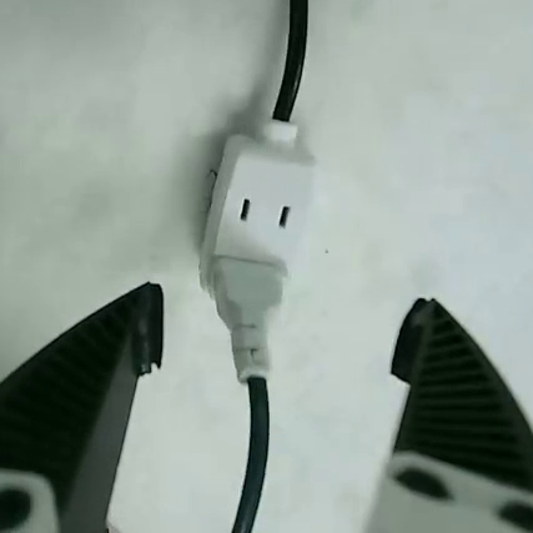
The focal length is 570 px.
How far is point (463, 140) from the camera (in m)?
0.188
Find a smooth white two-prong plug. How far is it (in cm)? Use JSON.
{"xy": [266, 174], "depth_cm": 17.3}
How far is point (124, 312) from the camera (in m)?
0.121
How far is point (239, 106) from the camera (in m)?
0.183
